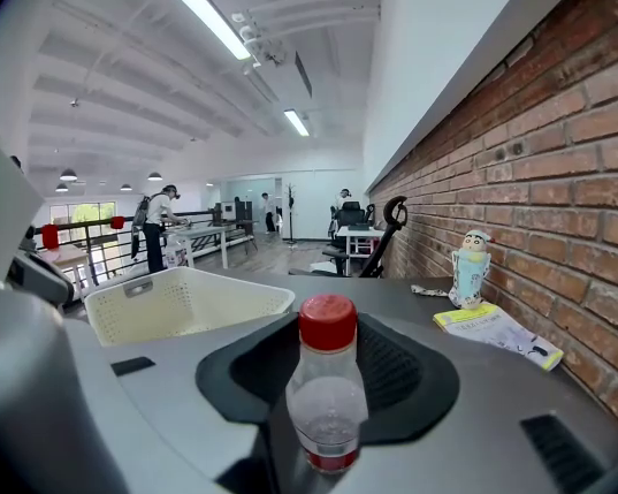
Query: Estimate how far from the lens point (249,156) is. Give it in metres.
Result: 5.08 m.
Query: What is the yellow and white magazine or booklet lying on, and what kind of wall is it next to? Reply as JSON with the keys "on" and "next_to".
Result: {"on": "grey table", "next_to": "brick wall"}
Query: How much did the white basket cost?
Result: I can't tell the basket's price from the photo.
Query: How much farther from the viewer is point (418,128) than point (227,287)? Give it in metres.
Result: 0.26 m.
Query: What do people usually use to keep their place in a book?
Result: A bookmark
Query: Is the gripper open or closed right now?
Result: It looks closed around the bottle with the red cap.
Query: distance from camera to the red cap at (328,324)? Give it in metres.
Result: 0.09 m.
